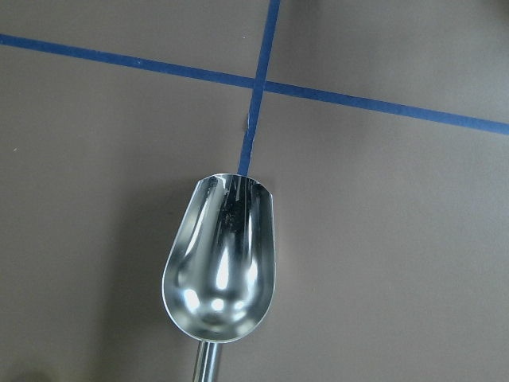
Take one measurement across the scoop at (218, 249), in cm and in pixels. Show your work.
Physical span ≈ 18.2 cm
Endpoints: (218, 174), (218, 360)
Apparent span = 360 - 174 = 186 px
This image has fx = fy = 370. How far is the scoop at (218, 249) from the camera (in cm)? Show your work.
Distance from the camera = focal length * physical span / apparent span = 370 * 18.2 / 186 = 36.2 cm
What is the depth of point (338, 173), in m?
0.36
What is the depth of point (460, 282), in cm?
35.8
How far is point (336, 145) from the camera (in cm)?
35.8
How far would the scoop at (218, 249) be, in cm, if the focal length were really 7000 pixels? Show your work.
Distance from the camera = focal length * physical span / apparent span = 7000 * 18.2 / 186 = 684.9 cm
